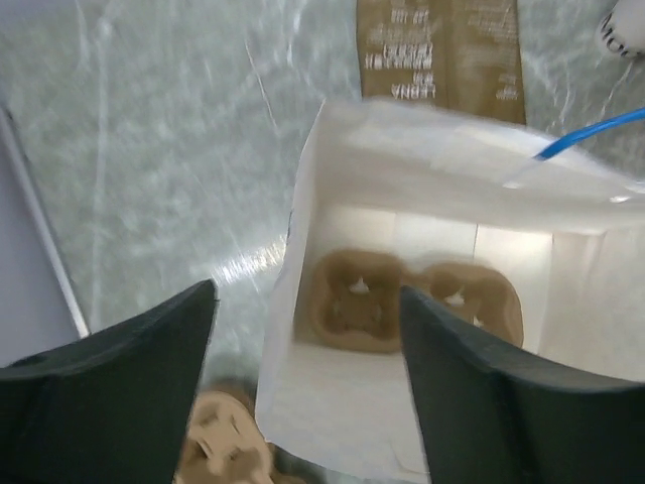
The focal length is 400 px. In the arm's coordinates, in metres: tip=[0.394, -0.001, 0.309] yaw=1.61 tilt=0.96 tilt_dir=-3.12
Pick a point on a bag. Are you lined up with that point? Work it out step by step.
Bag: at (386, 150)
Going straight down, the gripper lands at: (313, 281)
Offset right in the picture ≈ 0.042 m
Offset up in the picture ≈ 0.075 m
Picture right, in the arm's axes = (cos(yaw), sin(yaw)) = (cos(1.61), sin(1.61)) = (-0.039, 0.999)
Picture up, in the arm's axes = (-sin(yaw), cos(yaw)) = (-0.999, -0.039)
Move = offset right * picture right + offset up * picture up = 0.042 * (-0.039, 0.999) + 0.075 * (-0.999, -0.039) = (-0.077, 0.039) m
Target = tip + move = (0.394, -0.001) + (-0.077, 0.039) = (0.317, 0.038) m
Length of the move = sqrt((-0.077)^2 + 0.039^2) = 0.086 m
Lined up (within 0.02 m)? 0.086 >= 0.02, so no
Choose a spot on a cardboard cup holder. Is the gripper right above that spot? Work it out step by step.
Cardboard cup holder: at (357, 284)
Going straight down, the gripper lands at: (313, 281)
Offset right in the picture ≈ 0.048 m
Offset up in the picture ≈ -0.005 m
Picture right, in the arm's axes = (cos(yaw), sin(yaw)) = (cos(1.61), sin(1.61)) = (-0.039, 0.999)
Picture up, in the arm's axes = (-sin(yaw), cos(yaw)) = (-0.999, -0.039)
Move = offset right * picture right + offset up * picture up = 0.048 * (-0.039, 0.999) + (-0.005) * (-0.999, -0.039) = (0.003, 0.048) m
Target = tip + move = (0.394, -0.001) + (0.003, 0.048) = (0.397, 0.047) m
Length of the move = sqrt(0.003^2 + 0.048^2) = 0.048 m
Lined up (within 0.02 m)? 0.048 >= 0.02, so no
